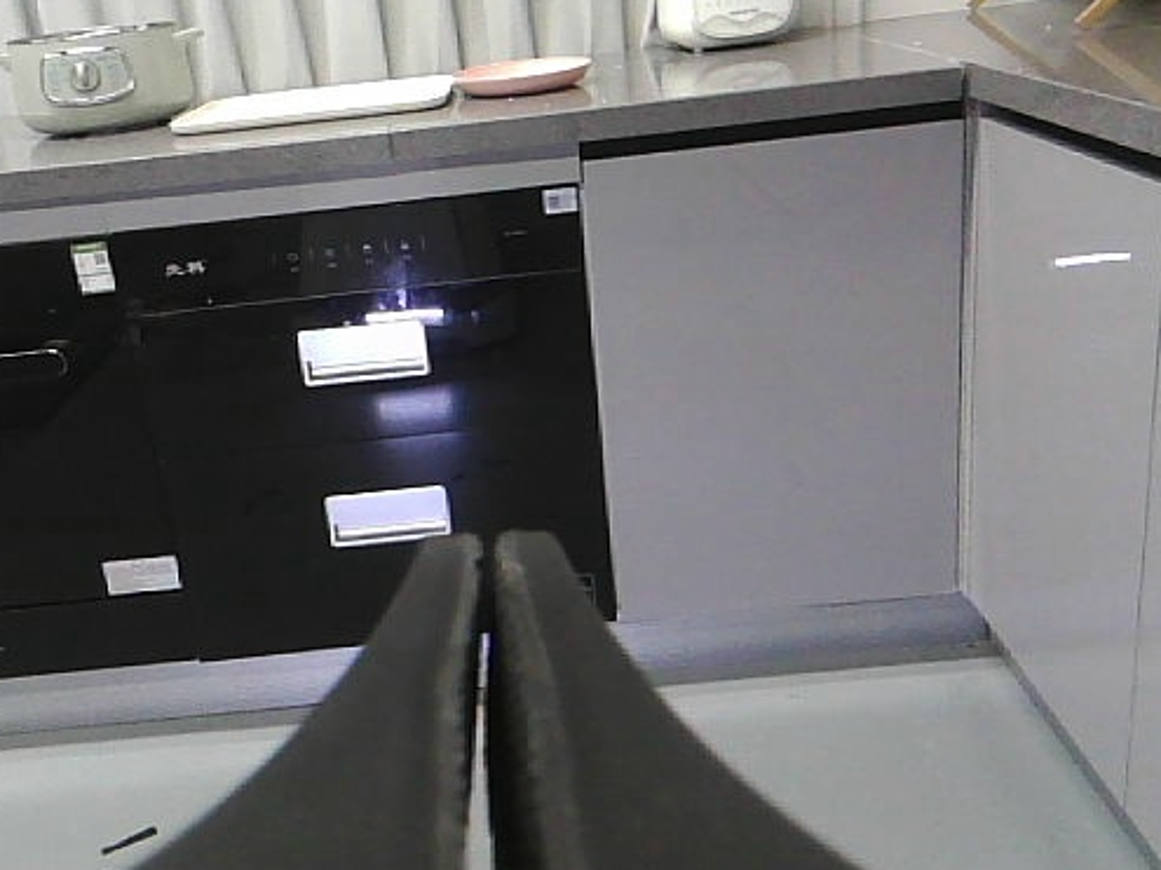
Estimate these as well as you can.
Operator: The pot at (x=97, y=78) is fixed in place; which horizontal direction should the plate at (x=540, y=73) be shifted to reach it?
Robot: left
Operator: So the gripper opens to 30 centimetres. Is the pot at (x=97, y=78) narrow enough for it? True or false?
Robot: True.
